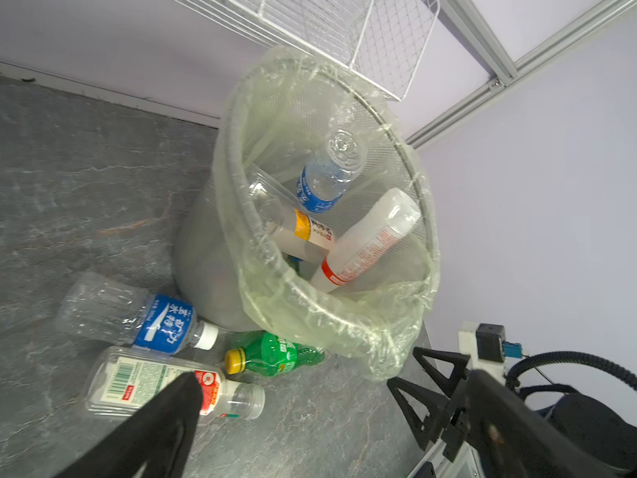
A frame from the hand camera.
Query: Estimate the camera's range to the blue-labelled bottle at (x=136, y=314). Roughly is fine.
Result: It's about 31 cm away.
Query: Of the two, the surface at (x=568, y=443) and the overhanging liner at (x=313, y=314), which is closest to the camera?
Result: That would be the surface at (x=568, y=443).
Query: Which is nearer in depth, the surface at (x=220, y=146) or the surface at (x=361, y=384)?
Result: The surface at (x=220, y=146), it seems.
